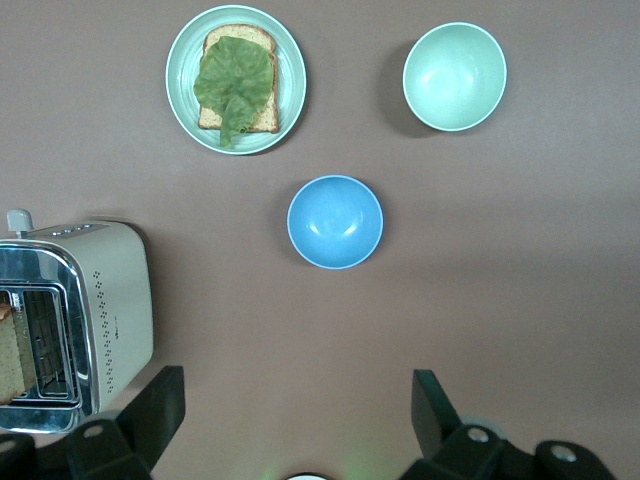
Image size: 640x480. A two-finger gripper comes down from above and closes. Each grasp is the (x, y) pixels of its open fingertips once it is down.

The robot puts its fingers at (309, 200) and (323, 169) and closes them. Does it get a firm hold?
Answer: No

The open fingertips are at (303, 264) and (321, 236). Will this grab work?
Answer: Yes

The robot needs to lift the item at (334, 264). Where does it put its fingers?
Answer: [[280, 231], [323, 218]]

